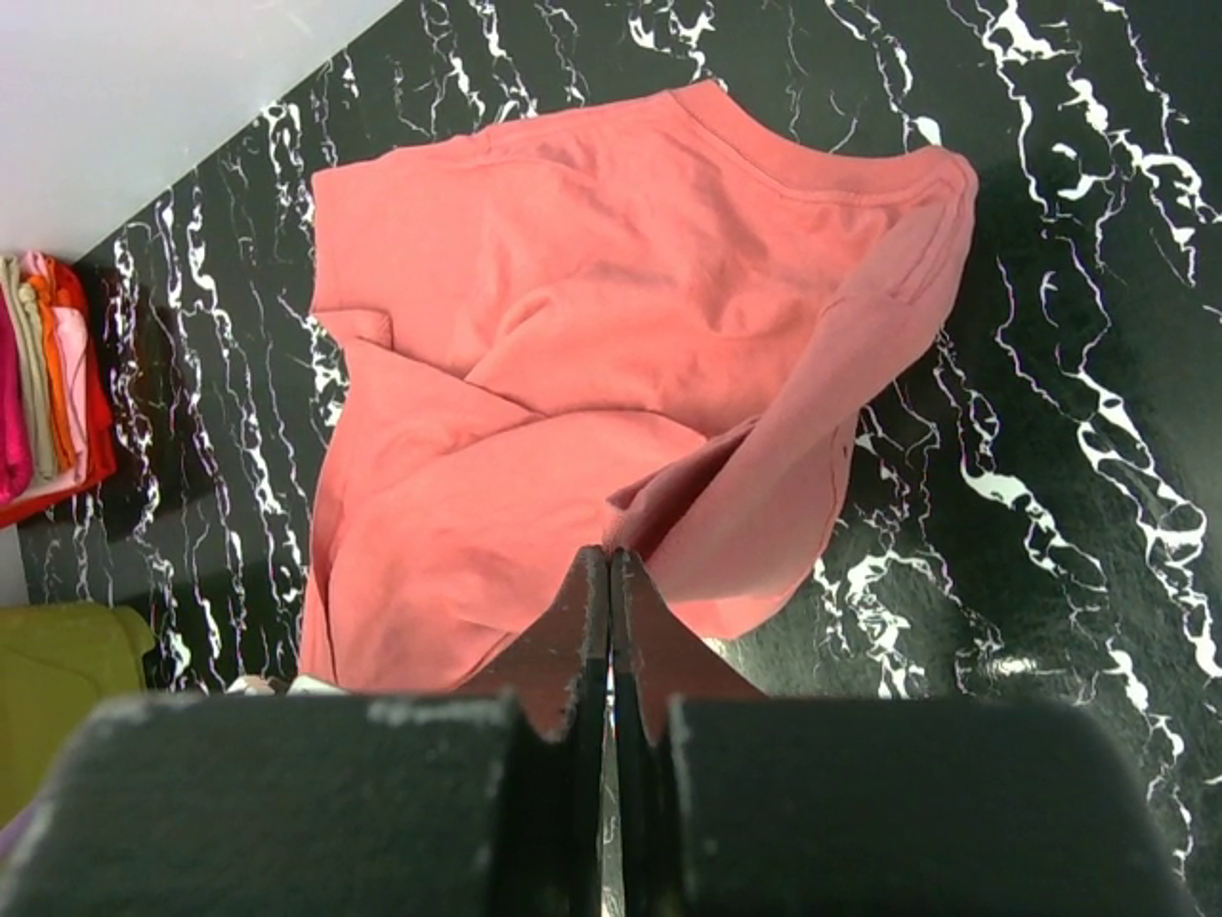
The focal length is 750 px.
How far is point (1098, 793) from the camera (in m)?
0.03
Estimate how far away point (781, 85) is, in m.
0.43
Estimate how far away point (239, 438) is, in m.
0.64
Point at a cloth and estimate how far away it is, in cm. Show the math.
Pixel: (35, 405)
Edge pixels: (12, 259), (51, 477)
Apparent size = √((51 − 12)² + (477 − 259)²) = 221 px
Actual size ≈ 21.1 cm
Distance from the camera = focal length × actual size / apparent size = 750 × 21.1 / 221 = 71.6 cm
